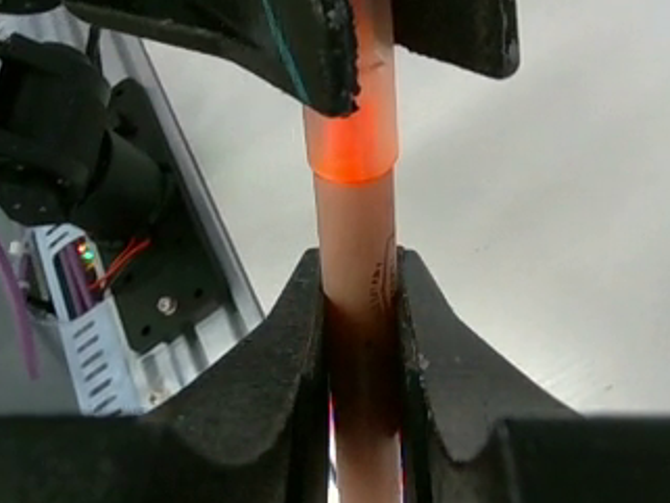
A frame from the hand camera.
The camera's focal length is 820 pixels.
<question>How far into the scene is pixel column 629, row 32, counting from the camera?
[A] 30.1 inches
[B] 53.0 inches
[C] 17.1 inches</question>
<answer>C</answer>
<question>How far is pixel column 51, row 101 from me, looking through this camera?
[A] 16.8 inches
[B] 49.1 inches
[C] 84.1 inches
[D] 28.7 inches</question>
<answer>A</answer>
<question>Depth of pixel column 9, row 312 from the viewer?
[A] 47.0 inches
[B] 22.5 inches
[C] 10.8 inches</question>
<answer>B</answer>
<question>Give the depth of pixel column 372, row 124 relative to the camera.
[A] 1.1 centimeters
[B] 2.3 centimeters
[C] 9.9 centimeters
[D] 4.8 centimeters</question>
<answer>C</answer>
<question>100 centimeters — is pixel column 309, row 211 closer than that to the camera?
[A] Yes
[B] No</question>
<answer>A</answer>
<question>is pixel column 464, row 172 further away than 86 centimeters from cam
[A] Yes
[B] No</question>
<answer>B</answer>
